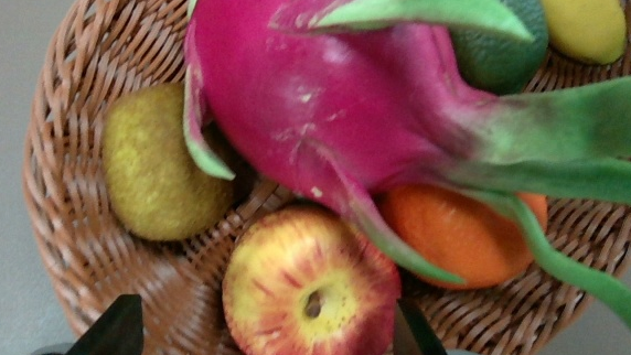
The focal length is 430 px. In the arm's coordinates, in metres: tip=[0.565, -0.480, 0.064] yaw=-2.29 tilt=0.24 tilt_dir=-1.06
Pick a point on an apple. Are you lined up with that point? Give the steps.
Apple: pixel (310, 292)
Where the gripper would land: (268, 323)
Error right in the picture ≈ 0.016 m
Error up in the picture ≈ 0.012 m
Picture right, in the arm's axes = (cos(yaw), sin(yaw)) = (cos(-2.29), sin(-2.29)) = (-0.659, -0.752)
Picture up, in the arm's axes = (-sin(yaw), cos(yaw)) = (0.752, -0.659)
Move = error right × picture right + error up × picture up = 0.016 × (-0.659, -0.752) + 0.012 × (0.752, -0.659) = (-0.002, -0.020) m
New position = tip + move = (0.565, -0.480) + (-0.002, -0.020) = (0.563, -0.500) m
Distance to move = √((-0.002)² + (-0.020)²) = 0.02010 m
Lined up (within 0.02 m)? 0.02010 ≥ 0.02, so no
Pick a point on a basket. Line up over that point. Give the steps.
Basket: pixel (117, 42)
Where the gripper would land: (268, 323)
Error right in the picture ≈ -0.065 m
Error up in the picture ≈ 0.118 m
Picture right, in the arm's axes = (cos(yaw), sin(yaw)) = (cos(-2.29), sin(-2.29)) = (-0.659, -0.752)
Picture up, in the arm's axes = (-sin(yaw), cos(yaw)) = (0.752, -0.659)
Move = error right × picture right + error up × picture up = -0.065 × (-0.659, -0.752) + 0.118 × (0.752, -0.659) = (0.132, -0.029) m
New position = tip + move = (0.565, -0.480) + (0.132, -0.029) = (0.697, -0.509) m
Distance to move = √(0.132² + (-0.029)²) = 0.135 m
Lined up before moving (within 0.02 m)? 0.135 ≥ 0.02, so no
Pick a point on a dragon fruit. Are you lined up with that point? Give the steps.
Dragon fruit: pixel (322, 70)
Where the gripper would land: (268, 323)
Error right in the picture ≈ 0.017 m
Error up in the picture ≈ 0.085 m
Picture right, in the arm's axes = (cos(yaw), sin(yaw)) = (cos(-2.29), sin(-2.29)) = (-0.659, -0.752)
Picture up, in the arm's axes = (-sin(yaw), cos(yaw)) = (0.752, -0.659)
Move = error right × picture right + error up × picture up = 0.017 × (-0.659, -0.752) + 0.085 × (0.752, -0.659) = (0.053, -0.069) m
New position = tip + move = (0.565, -0.480) + (0.053, -0.069) = (0.618, -0.549) m
Distance to move = √(0.053² + (-0.069)²) = 0.087 m
Lined up (within 0.02 m)? 0.087 ≥ 0.02, so no
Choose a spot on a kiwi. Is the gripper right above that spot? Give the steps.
Kiwi: pixel (163, 196)
Where the gripper would land: (268, 323)
Error right in the picture ≈ -0.041 m
Error up in the picture ≈ 0.049 m
Picture right, in the arm's axes = (cos(yaw), sin(yaw)) = (cos(-2.29), sin(-2.29)) = (-0.659, -0.752)
Picture up, in the arm's axes = (-sin(yaw), cos(yaw)) = (0.752, -0.659)
Move = error right × picture right + error up × picture up = -0.041 × (-0.659, -0.752) + 0.049 × (0.752, -0.659) = (0.064, -0.001) m
New position = tip + move = (0.565, -0.480) + (0.064, -0.001) = (0.629, -0.481) m
Distance to move = √(0.064² + (-0.001)²) = 0.064 m
Lined up (within 0.02 m)? 0.064 ≥ 0.02, so no
